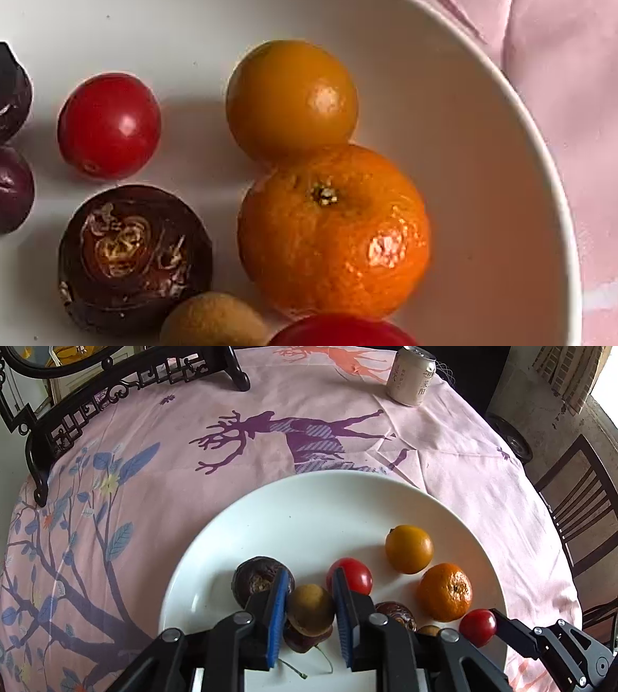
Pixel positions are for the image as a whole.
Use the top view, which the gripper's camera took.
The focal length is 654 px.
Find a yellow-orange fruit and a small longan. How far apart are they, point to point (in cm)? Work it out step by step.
Yellow-orange fruit: at (289, 99), depth: about 16.6 cm
Small longan: at (208, 326), depth: about 13.8 cm
Difference across the image: about 5.6 cm
Depth difference = 16.6 - 13.8 = 2.8 cm
Distance = sqrt(difference across the image^2 + depth difference^2) = sqrt(5.6^2 + 2.8^2) = 6.3 cm
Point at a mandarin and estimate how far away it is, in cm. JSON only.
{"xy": [333, 232], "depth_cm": 13.9}
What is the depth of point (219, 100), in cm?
20.4
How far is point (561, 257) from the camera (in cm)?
14.0
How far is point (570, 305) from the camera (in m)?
0.133
